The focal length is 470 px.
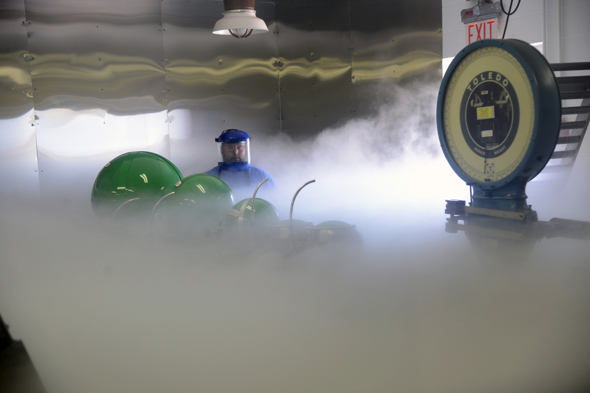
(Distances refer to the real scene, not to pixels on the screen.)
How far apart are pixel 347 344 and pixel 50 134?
461 centimetres

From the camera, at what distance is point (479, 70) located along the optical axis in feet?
7.68

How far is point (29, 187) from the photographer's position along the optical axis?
507cm

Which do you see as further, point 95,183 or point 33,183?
point 33,183

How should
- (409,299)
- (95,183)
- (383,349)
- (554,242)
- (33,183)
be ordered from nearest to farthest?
(383,349) < (409,299) < (554,242) < (95,183) < (33,183)

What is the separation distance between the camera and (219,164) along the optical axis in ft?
14.0

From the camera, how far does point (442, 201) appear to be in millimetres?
4277

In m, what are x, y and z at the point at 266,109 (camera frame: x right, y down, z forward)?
(-0.35, -1.08, 5.81)

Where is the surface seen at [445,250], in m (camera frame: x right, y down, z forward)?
(0.83, 0.30, 2.60)

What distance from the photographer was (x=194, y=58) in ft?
18.1

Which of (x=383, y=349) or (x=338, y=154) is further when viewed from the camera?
(x=338, y=154)

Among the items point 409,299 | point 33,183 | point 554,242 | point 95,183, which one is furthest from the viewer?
point 33,183

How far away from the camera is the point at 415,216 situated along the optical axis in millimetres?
3625

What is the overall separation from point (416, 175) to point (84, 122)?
3750 millimetres

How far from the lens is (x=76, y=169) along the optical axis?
5156 mm

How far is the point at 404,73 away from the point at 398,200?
1.76 metres

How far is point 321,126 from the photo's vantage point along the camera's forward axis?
228 inches

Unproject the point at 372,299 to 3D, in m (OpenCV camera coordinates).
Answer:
(0.32, 0.43, 1.96)

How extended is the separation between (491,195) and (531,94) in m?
0.53

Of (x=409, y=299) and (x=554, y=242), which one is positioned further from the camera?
(x=554, y=242)

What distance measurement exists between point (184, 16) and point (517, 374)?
5145 mm

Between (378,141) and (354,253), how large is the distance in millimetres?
3145

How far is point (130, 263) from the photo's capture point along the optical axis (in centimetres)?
273
